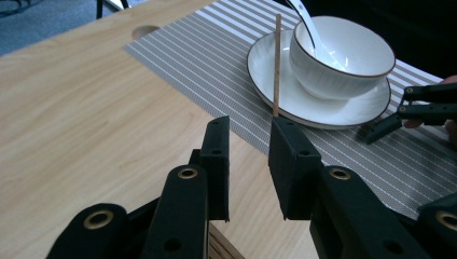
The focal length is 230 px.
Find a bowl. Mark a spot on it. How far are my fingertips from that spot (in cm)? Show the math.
Where the fingertips would meet: at (248, 145), depth ≈ 11.4 cm
Bowl: at (360, 51), depth ≈ 28.8 cm
Ahead = object depth - fingertip depth = 28.8 - 11.4 = 17.4 cm
Right of the fingertips ≈ 15.4 cm
Down from the fingertips ≈ -10.5 cm
Straight-line distance = √(ahead² + right² + down²) = √(17.4² + 15.4² + (-10.5)²) = 25.5 cm
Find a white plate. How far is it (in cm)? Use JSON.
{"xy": [329, 114], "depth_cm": 28.5}
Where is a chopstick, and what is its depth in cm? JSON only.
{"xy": [276, 53], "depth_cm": 30.0}
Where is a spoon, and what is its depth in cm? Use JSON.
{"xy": [305, 16], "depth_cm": 27.6}
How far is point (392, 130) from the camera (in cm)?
26.0
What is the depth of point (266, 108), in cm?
29.2
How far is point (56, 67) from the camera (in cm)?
30.6
